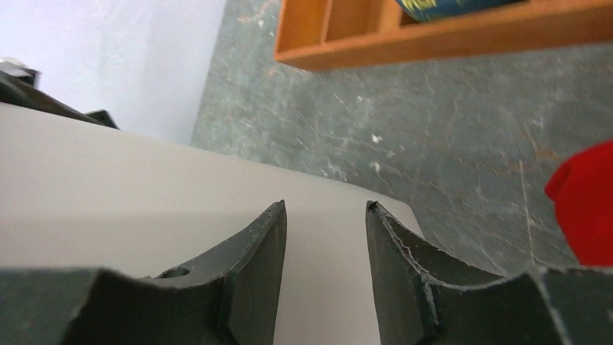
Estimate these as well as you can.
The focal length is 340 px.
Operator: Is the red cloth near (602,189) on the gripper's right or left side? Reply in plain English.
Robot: It's right for the red cloth near (602,189).
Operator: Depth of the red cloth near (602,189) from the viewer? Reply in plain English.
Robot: Roughly 12.9 centimeters from the viewpoint.
